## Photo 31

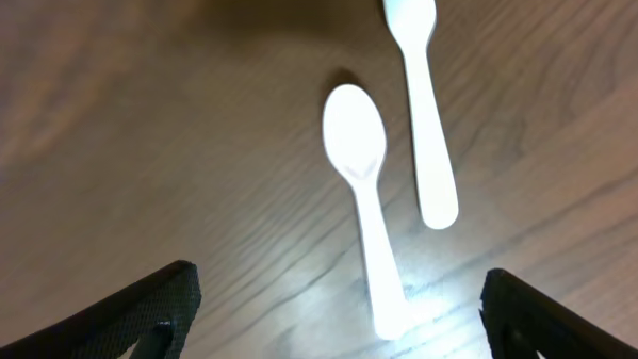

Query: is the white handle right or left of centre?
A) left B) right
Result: B) right
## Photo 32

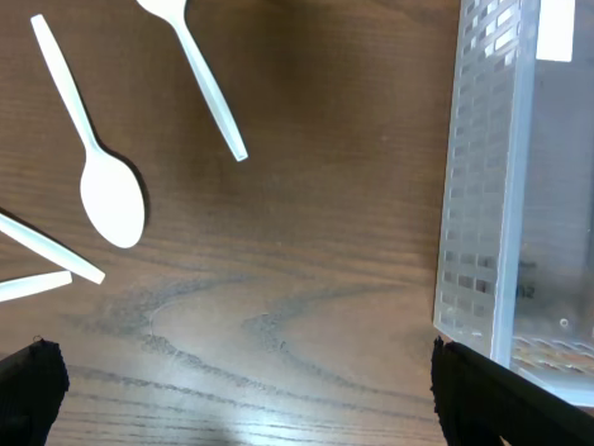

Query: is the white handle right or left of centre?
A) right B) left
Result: B) left
